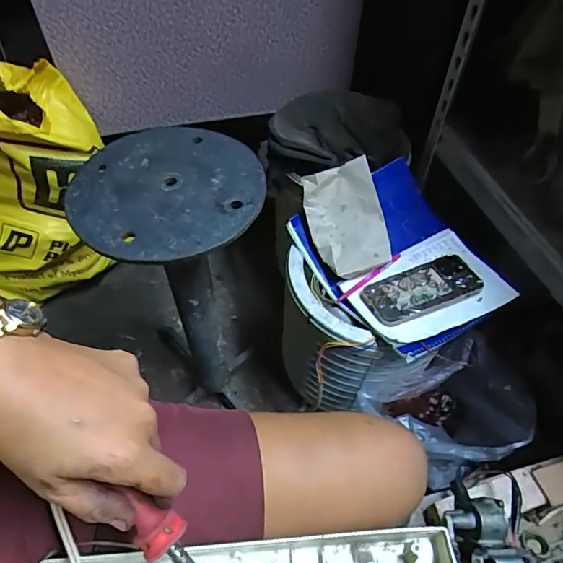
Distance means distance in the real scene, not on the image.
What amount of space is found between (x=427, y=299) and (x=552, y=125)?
36.5 centimetres

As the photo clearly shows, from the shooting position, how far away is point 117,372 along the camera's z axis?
0.268m

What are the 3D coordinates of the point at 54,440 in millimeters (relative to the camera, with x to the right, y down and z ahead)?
(-117, 82, 234)

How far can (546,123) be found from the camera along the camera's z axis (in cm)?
73.6

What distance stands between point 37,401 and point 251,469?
21.3cm

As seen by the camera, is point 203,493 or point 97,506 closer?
point 97,506

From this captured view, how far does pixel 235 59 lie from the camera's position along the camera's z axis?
0.876 meters

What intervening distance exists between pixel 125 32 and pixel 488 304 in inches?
29.08

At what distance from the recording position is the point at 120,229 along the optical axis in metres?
0.465

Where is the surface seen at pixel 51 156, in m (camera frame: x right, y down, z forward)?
(-0.397, -0.215, 0.784)

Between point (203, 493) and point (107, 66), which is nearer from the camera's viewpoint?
point (203, 493)

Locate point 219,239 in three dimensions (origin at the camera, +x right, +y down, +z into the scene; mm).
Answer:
(-62, -42, 454)

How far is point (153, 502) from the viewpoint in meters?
0.278

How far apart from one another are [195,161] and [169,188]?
0.165ft

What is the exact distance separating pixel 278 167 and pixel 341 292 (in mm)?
254

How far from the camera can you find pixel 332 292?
71.3 centimetres

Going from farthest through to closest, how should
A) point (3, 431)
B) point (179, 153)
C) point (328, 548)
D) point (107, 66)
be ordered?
point (107, 66) → point (179, 153) → point (328, 548) → point (3, 431)

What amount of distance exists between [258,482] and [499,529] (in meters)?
0.237

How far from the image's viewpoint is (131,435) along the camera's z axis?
9.73 inches

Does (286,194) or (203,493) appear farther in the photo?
(286,194)

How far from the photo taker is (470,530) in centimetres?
43.6

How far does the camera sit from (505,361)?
0.780 m

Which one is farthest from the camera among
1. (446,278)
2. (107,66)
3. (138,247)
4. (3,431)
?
(107,66)
